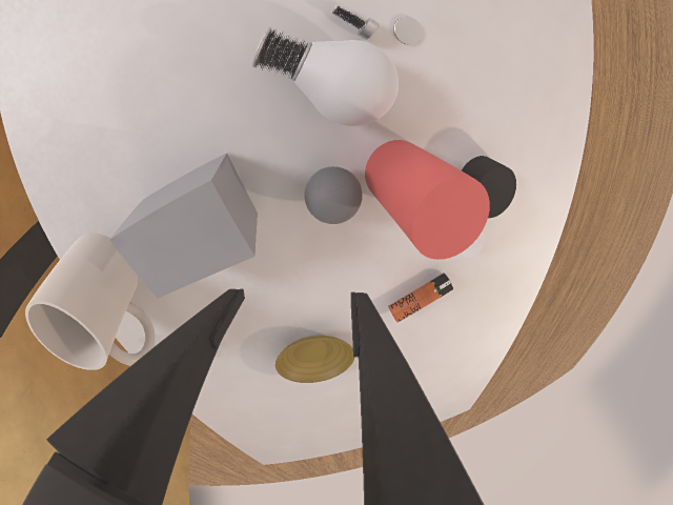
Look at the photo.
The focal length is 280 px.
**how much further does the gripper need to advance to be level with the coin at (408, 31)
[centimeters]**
7.6 centimeters.

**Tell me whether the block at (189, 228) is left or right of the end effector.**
Left.

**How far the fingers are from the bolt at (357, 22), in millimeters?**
168 millimeters.

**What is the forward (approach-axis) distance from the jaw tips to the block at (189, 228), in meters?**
0.014 meters.

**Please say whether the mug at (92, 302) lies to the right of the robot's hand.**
No.

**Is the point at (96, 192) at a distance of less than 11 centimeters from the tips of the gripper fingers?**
No.

